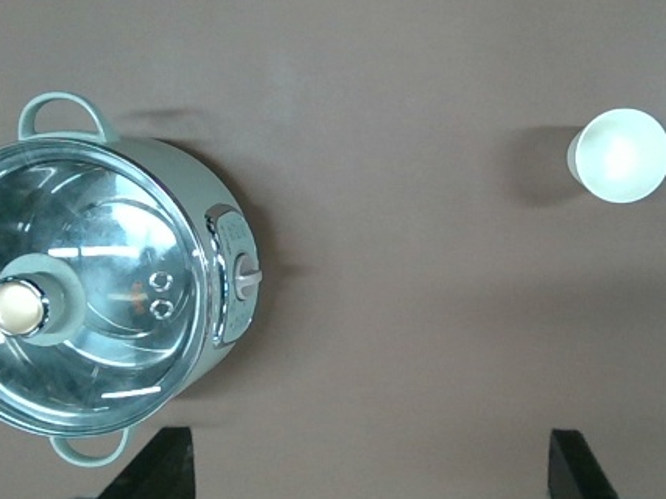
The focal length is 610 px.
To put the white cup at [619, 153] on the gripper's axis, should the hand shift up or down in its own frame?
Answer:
Up
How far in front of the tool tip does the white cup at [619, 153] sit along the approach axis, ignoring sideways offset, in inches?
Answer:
13.5 in
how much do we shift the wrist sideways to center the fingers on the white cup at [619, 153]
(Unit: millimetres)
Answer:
Right 184 mm
